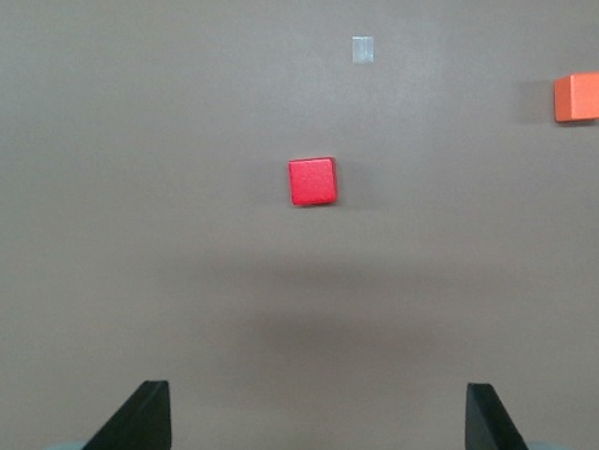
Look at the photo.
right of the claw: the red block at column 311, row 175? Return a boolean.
False
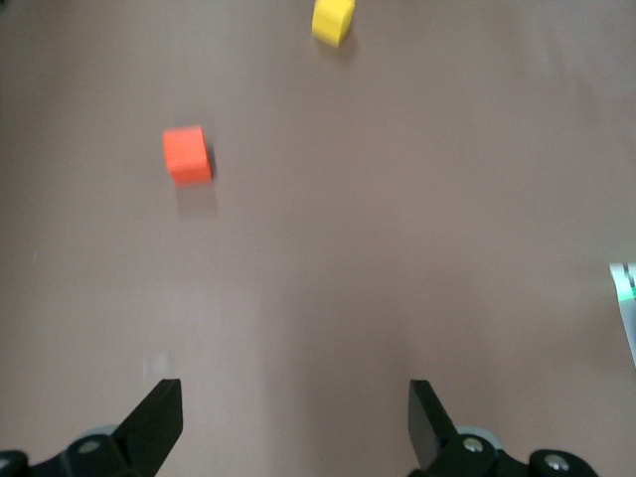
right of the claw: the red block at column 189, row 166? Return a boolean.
False
